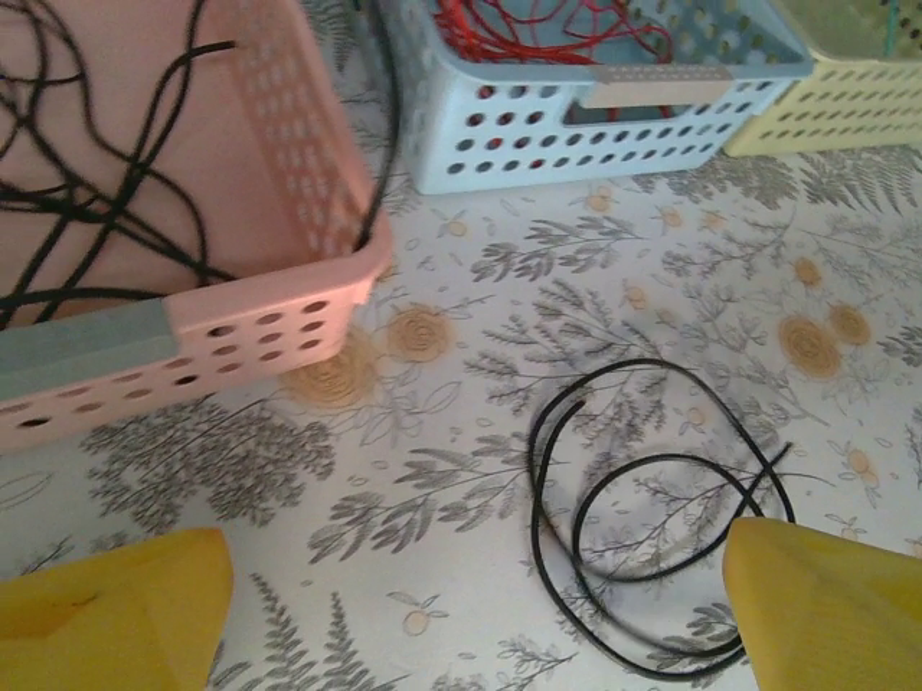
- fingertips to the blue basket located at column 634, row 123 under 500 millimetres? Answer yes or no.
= Yes.
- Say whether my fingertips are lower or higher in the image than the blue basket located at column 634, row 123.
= Lower.
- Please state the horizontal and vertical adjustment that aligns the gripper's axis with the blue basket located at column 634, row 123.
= Right 81 millimetres / up 51 millimetres.
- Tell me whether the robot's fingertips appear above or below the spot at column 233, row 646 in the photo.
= Above.
